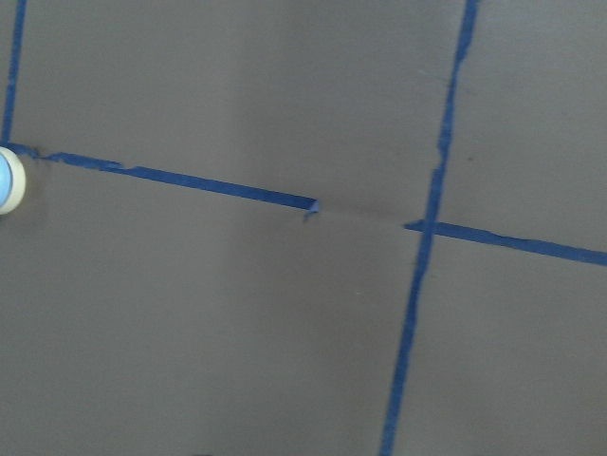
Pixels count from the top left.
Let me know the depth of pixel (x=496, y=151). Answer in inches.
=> Pixel (x=496, y=151) sits about 13.3in away.
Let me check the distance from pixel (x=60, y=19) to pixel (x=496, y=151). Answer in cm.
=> Close to 39.8cm.
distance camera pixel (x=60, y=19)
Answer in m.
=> Pixel (x=60, y=19) sits about 0.399m away.
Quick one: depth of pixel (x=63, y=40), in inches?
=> Somewhere near 15.7in.
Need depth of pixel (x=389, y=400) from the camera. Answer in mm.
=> Pixel (x=389, y=400) sits about 357mm away.
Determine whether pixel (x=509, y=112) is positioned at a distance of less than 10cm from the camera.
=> No.
